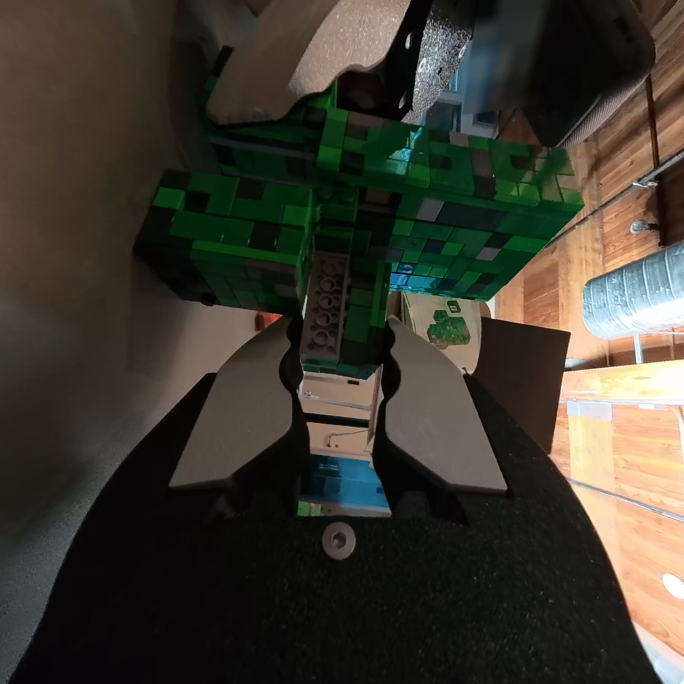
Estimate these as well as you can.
> what is distance of the spot at pixel (x=683, y=433) to the camera
Answer in feet. Round it.
Around 7 ft
> what is distance of the spot at pixel (x=588, y=408) to the camera
Answer in feet. Round it.
Around 9 ft
> what is distance of the spot at pixel (x=611, y=179) to the camera
Answer in feet. Round it.
Around 10 ft
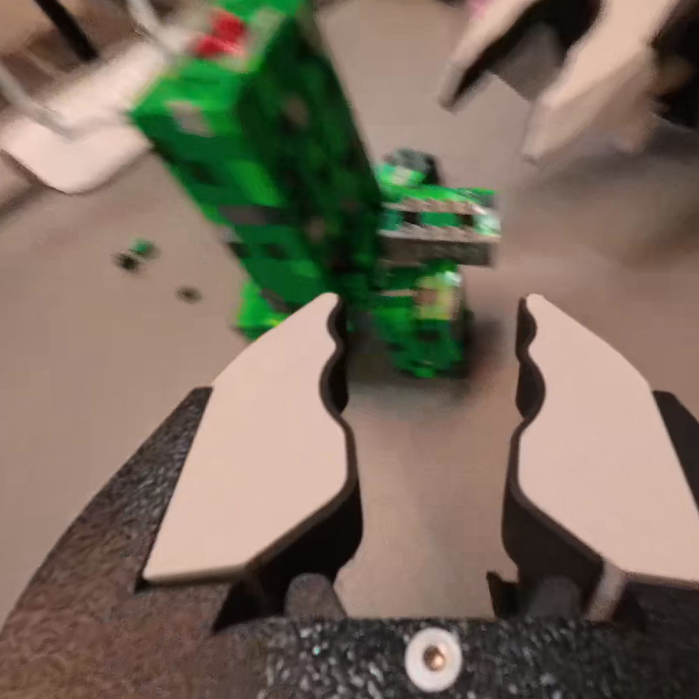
> what is distance of the spot at pixel (x=218, y=260) to the camera
Answer in feet. Round it.
Around 1 ft
> what is distance of the spot at pixel (x=83, y=2) to the camera
Answer in feet. Round it.
Around 11 ft
